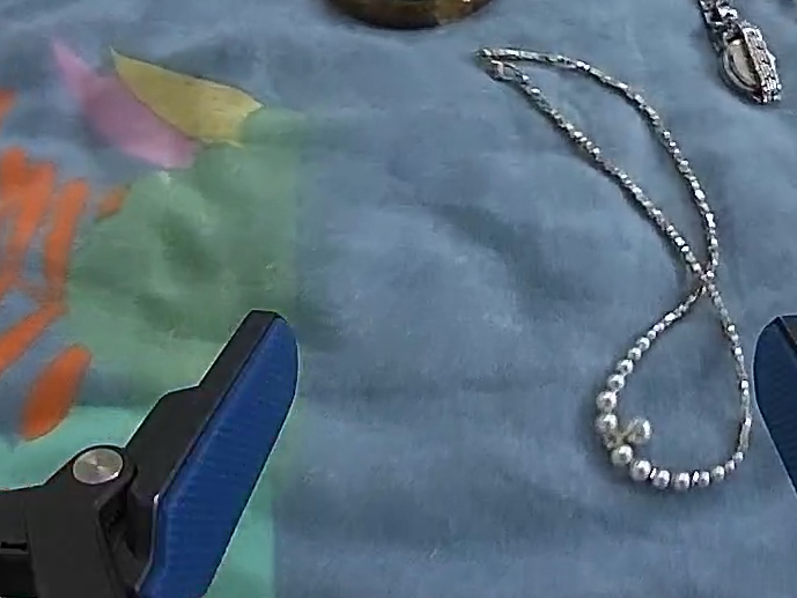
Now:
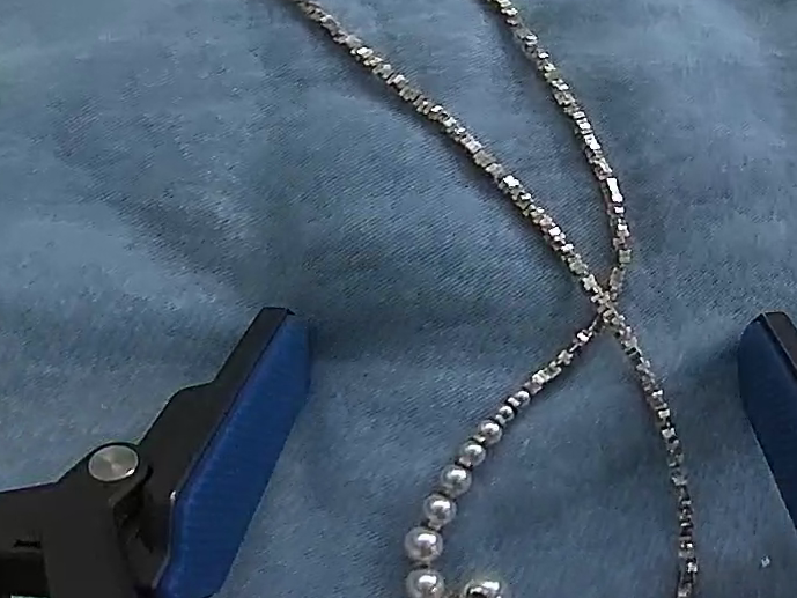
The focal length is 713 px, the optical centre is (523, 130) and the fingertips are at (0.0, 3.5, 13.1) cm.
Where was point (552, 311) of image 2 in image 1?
[677, 281]
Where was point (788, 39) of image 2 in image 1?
out of view
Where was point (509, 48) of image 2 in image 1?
[653, 137]
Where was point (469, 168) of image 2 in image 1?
[632, 202]
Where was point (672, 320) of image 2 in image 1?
[740, 291]
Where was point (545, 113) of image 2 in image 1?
[673, 175]
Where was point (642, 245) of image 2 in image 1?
[724, 250]
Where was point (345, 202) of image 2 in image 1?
[566, 214]
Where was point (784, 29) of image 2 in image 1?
out of view
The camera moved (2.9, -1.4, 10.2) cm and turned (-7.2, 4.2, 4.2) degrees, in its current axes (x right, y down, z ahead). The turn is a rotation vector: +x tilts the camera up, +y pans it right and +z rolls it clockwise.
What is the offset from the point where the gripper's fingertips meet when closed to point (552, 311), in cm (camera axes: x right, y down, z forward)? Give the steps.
In image 1: (677, 281)
Lens distortion: small
With the camera's turn undone = (677, 281) rotated by (7.2, -4.2, -4.2) degrees = (628, 179)
Parallax in y = 179 - 311 = -132 px
Pixels from centre = 179 - 130 = 49 px
Depth = (focal length × move down - pixels from centre × move ahead) / parallax = (713 × (-1.4) - 49 × 10.2) / (-132) = (-998.2 - 499.8) / (-132) = -1498 / (-132) = 11.3 cm
Right of the camera = (x - centre x) × depth / focal length = (552 - 523) × 11.3 / 713 = 0.5 cm
Down from the camera = (y - centre y) × depth / focal length = (311 - 130) × 11.3 / 713 = 2.9 cm
Offset = (right, down, depth) - fingertips = (0.5, 2.9, 11.3) - (0.0, 3.5, 13.1) = (0.5, -0.6, -1.8) cm
Between the fingers? yes
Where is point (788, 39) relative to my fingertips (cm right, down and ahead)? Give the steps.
In image 1: out of view, so can't triangulate
Depth by eye ≈ 14.9 cm
Right of the camera ≈ 5.8 cm
Down from the camera ≈ -2.0 cm
Offset = (right, down, depth) - fingertips = (5.8, -2.0, 14.9) - (0.0, 3.5, 13.1) = (5.8, -5.5, 1.8) cm
Between the fingers? no
